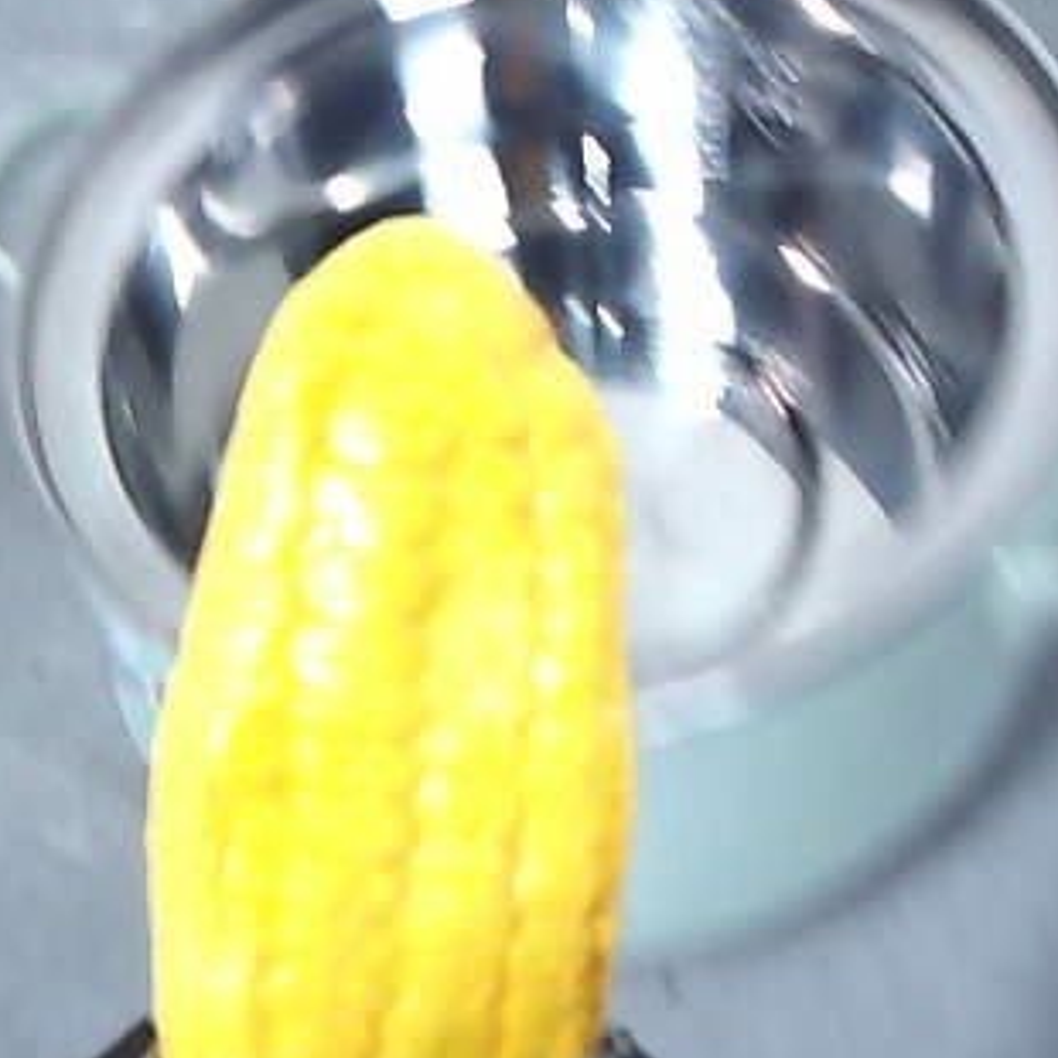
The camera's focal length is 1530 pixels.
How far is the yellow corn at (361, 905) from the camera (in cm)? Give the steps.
Actual span ≈ 3.3 cm
Edges: (152, 895), (612, 917)
Span in pixels = √((612 - 152)² + (917 - 895)²) = 461 px
Depth = focal length × actual span / span in pixels = 1530 × 3.3 / 461 = 11.0 cm
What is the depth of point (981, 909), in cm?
38.9
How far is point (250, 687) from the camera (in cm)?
10.6
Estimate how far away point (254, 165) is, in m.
0.388
